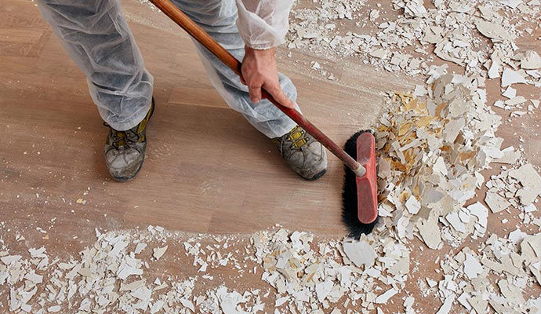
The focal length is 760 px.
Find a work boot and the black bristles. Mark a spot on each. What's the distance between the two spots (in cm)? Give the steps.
Work boot: pixel (126, 149), depth ≈ 232.4 cm
Black bristles: pixel (352, 195), depth ≈ 223.9 cm
Gap in the image plane ≈ 69.9 cm
Depth gap = 232.4 − 223.9 = 8.5 cm
Total distance = √(gap in the image plane² + depth gap²) = √(69.9² + 8.5²) = 70.4 cm
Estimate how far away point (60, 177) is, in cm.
235.4
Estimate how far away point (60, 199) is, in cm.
231.3
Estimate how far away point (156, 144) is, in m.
2.40
